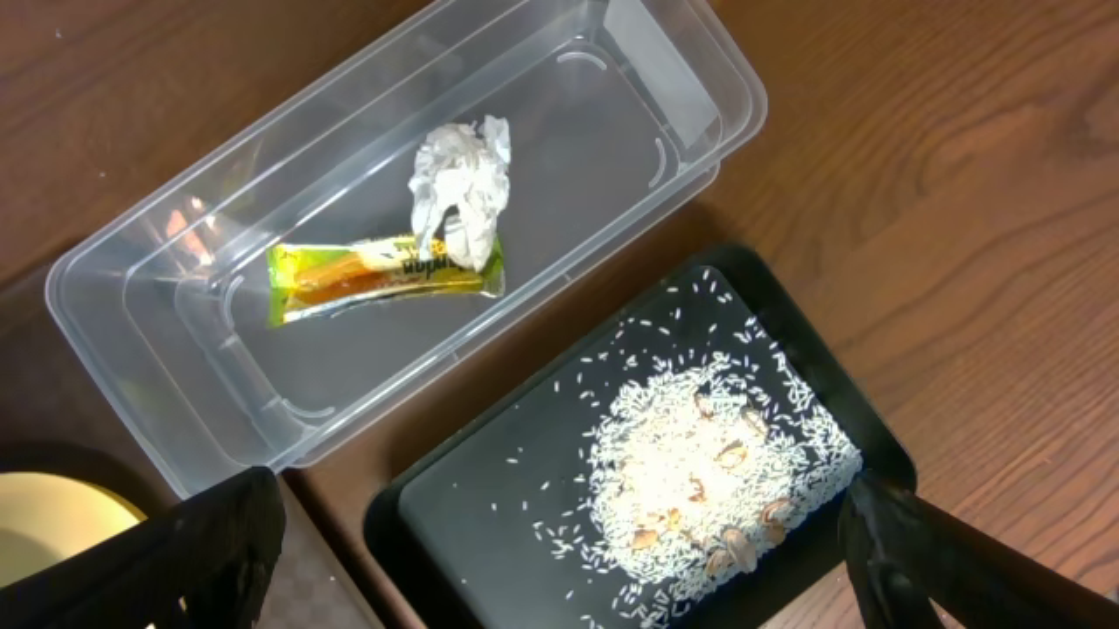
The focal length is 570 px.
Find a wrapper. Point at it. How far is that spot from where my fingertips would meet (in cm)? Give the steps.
Where the fingertips would meet: pixel (553, 520), depth ≈ 9.5 cm
Wrapper: pixel (378, 271), depth ≈ 32.4 cm
Forward = object depth − fingertip depth = 32.4 − 9.5 = 22.9 cm
Right of the fingertips ≈ -10.0 cm
Down from the fingertips ≈ -5.8 cm
Straight-line distance = √(forward² + right² + down²) = √(22.9² + (-10.0)² + (-5.8)²) = 25.7 cm
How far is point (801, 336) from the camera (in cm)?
33.9
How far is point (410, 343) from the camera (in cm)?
34.5
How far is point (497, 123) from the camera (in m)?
0.327
